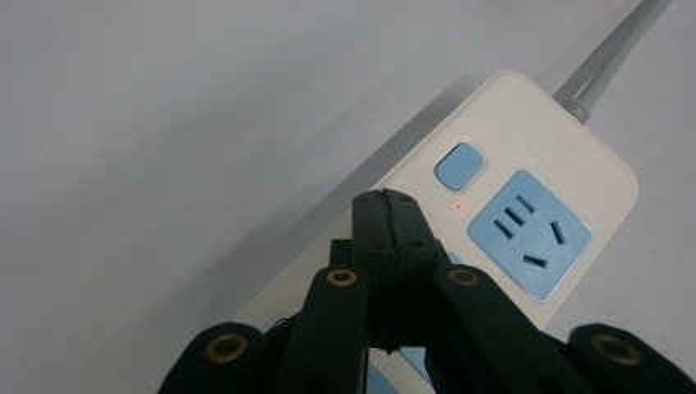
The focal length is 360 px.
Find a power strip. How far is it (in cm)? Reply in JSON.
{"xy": [522, 189], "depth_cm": 12.5}
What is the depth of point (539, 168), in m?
0.128
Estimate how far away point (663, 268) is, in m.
0.154
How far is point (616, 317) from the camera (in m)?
0.146
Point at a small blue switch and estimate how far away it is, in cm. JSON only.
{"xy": [460, 164], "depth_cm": 12.5}
